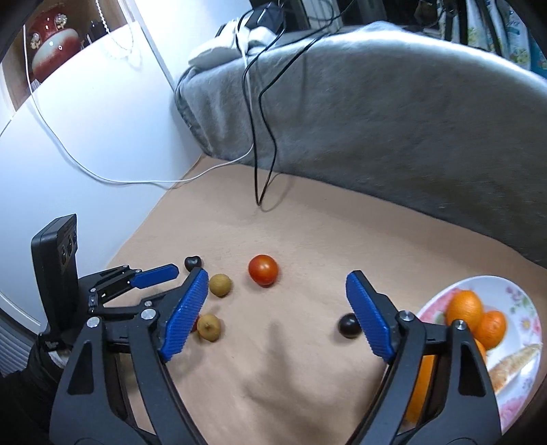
**Question:** From the camera, which is not to the right of the other, the plum or the tomato seen at (262, 269)?
**Answer:** the tomato

**Question:** Scanning the photo from right to left, which object comes up first: the plum or the tomato seen at (262, 269)?
**Answer:** the plum

